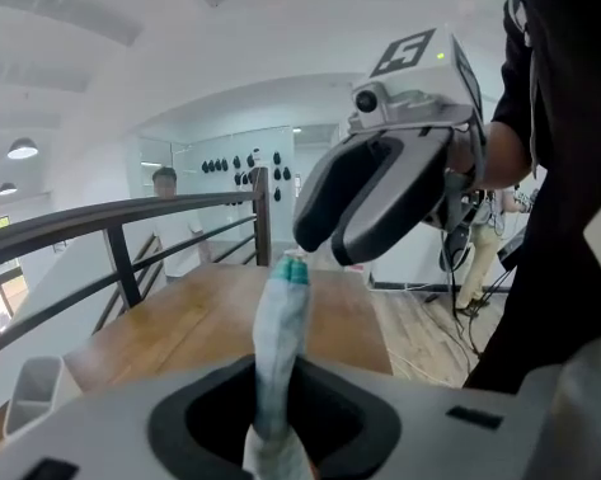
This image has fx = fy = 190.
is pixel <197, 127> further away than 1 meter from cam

yes

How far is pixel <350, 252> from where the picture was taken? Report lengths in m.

roughly 0.09 meters

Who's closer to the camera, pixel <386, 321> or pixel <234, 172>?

pixel <386, 321>

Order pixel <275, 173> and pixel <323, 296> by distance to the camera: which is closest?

pixel <323, 296>

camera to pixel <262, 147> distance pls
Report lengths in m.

roughly 3.69 meters

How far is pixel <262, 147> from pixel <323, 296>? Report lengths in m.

roughly 3.89 meters

